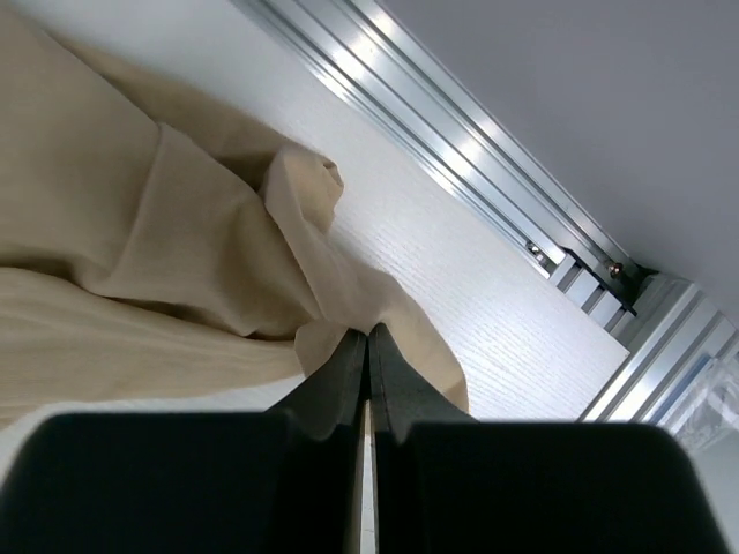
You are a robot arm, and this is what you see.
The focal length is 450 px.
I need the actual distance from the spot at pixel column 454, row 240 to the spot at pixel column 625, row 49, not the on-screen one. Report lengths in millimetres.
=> 123 millimeters
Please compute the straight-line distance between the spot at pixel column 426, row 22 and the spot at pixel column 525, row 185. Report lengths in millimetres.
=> 122 millimeters
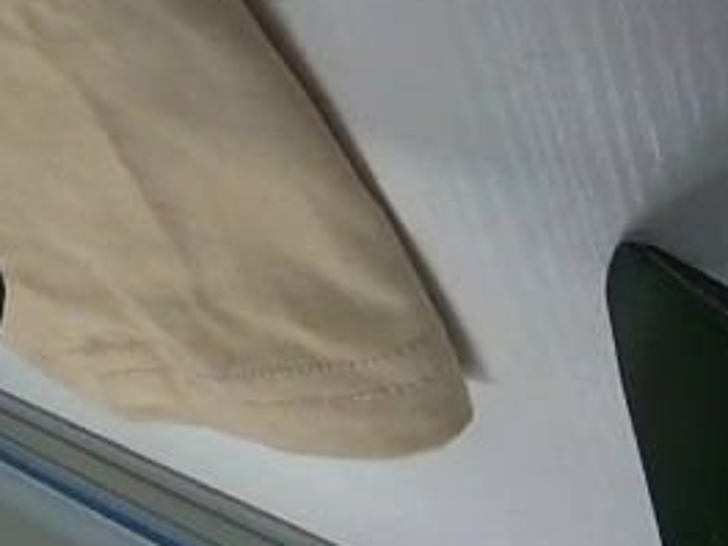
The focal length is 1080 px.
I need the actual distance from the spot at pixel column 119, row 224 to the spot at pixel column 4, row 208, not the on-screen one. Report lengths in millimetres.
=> 29 millimeters
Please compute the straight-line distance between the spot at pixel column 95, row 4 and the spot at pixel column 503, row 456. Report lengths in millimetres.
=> 122 millimeters
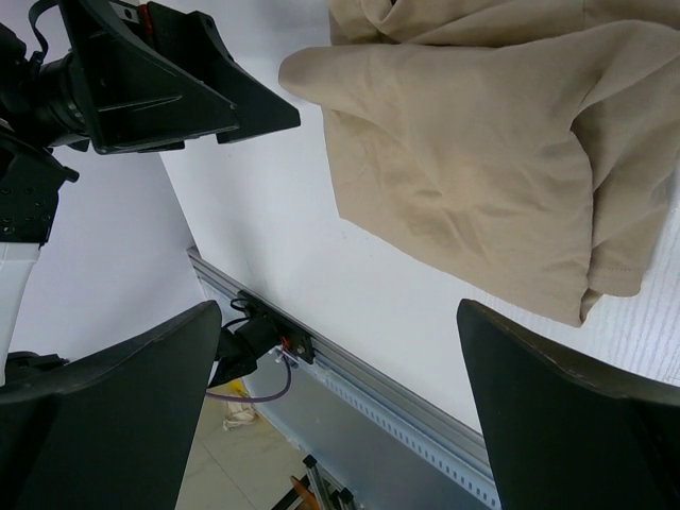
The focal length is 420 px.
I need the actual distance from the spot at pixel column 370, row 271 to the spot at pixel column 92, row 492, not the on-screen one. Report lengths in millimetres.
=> 383 millimeters
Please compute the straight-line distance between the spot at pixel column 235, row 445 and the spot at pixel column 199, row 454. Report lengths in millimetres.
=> 274 millimeters
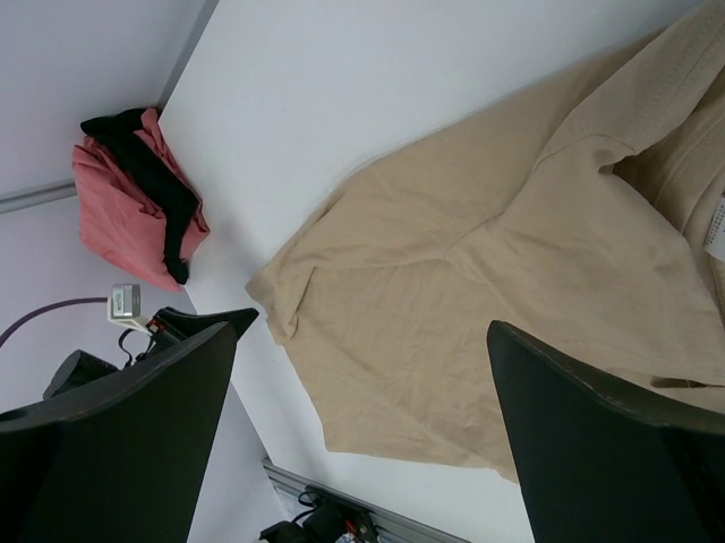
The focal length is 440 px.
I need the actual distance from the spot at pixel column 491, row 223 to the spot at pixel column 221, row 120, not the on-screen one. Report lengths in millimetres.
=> 399 millimeters
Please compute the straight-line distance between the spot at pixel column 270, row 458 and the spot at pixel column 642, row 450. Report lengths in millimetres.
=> 1069 millimeters
